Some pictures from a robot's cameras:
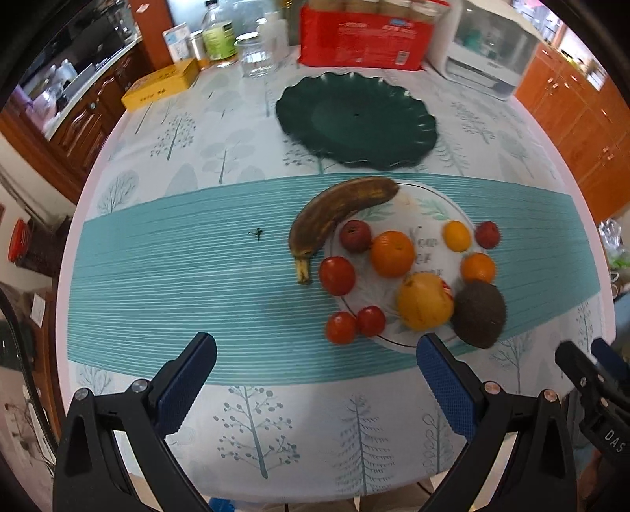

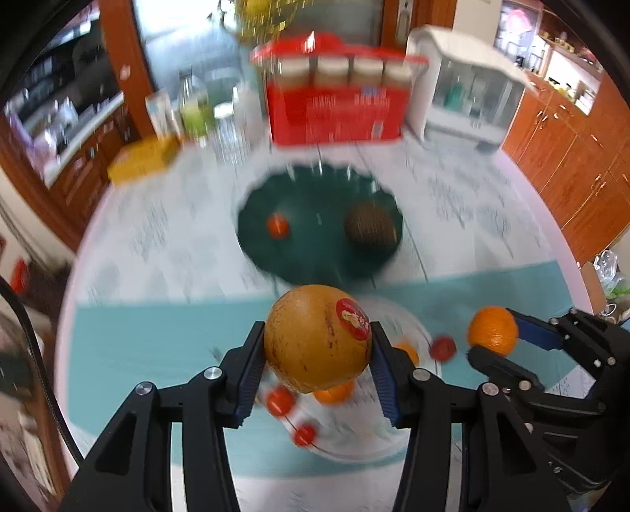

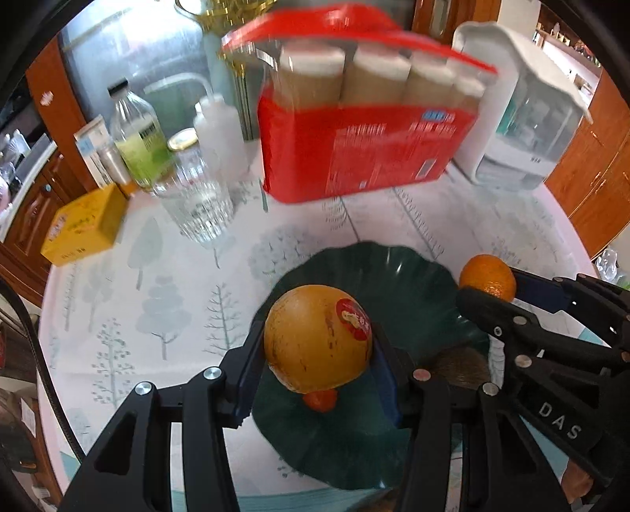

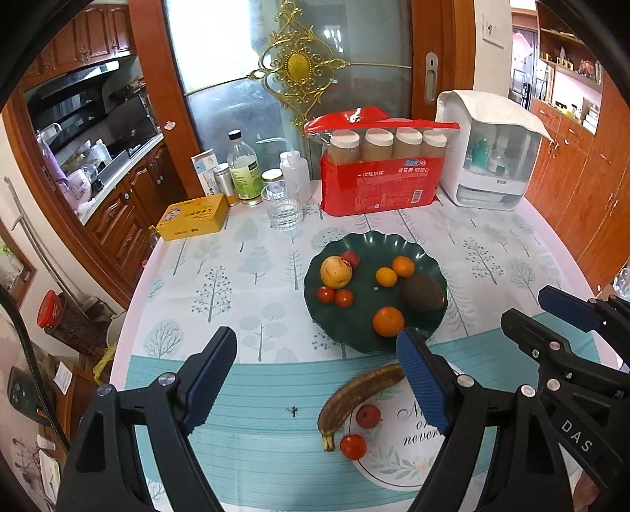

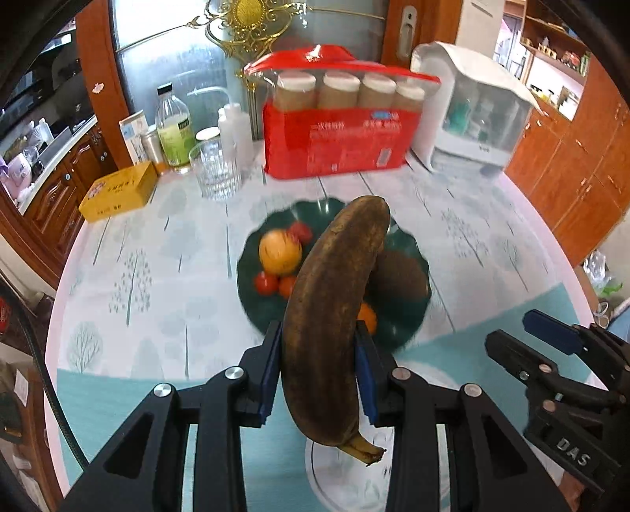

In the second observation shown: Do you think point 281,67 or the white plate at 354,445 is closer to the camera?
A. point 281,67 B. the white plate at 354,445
B
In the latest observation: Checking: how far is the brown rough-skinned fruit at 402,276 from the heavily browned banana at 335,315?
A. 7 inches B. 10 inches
A
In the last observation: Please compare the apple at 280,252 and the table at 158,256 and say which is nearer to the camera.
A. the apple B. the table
A
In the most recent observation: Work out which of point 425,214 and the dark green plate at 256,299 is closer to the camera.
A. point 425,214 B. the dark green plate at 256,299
B
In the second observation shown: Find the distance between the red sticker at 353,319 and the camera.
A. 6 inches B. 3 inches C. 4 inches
C
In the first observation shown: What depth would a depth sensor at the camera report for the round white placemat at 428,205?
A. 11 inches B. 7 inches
A
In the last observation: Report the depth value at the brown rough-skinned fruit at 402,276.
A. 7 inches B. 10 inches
B
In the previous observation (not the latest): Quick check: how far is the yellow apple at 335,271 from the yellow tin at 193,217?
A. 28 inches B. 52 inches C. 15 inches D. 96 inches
C
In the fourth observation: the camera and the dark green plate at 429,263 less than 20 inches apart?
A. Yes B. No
A
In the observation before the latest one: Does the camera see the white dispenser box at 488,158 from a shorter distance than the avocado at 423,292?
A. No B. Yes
A
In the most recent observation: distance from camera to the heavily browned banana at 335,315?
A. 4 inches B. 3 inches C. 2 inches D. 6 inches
A
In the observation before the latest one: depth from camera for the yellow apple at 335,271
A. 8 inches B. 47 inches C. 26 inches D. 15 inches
D
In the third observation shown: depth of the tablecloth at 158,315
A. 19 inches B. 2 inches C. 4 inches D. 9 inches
D
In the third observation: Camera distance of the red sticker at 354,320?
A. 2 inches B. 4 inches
B
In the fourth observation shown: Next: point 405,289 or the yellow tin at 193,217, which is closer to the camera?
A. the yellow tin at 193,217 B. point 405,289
B
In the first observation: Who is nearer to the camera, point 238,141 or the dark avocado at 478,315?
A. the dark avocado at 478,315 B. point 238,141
A
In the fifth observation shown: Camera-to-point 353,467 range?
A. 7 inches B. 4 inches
A
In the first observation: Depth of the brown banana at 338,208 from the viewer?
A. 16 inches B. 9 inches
B
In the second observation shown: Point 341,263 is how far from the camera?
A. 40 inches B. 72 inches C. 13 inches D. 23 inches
C
